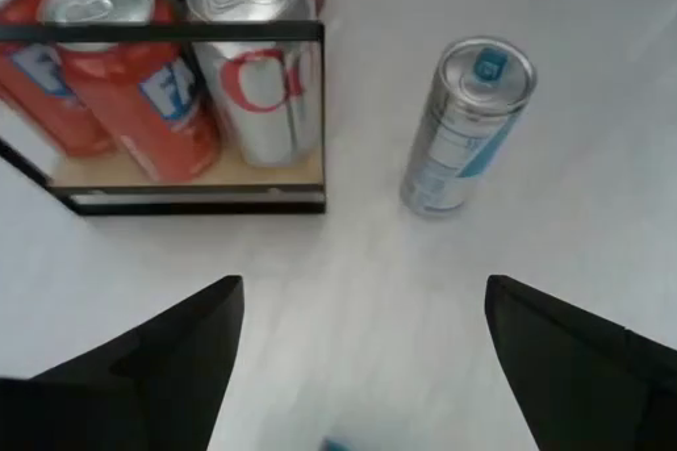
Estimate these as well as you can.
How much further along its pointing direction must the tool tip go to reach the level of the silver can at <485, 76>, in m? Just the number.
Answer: 0.140
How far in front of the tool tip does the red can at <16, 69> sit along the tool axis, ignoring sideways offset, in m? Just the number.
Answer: 0.140
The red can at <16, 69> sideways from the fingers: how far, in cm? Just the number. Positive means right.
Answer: -17.2
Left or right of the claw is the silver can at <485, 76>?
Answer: right
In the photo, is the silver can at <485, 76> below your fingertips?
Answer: no
